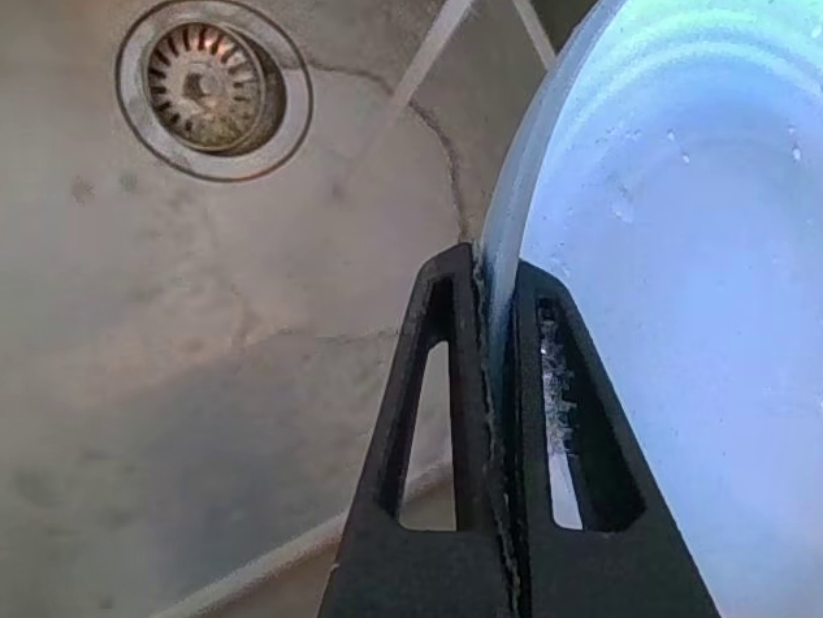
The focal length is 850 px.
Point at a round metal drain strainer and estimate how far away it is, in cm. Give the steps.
Pixel: (209, 67)
Edge pixels: (119, 53), (307, 123)
Size in the image = sqrt((307 - 119)^2 + (123 - 53)^2) = 201 px
Physical size: about 11.4 cm
Depth = focal length * physical size / size in the image = 850 * 11.4 / 201 = 48.2 cm
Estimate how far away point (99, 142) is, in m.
0.461
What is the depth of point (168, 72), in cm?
48.6
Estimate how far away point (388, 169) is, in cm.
53.7
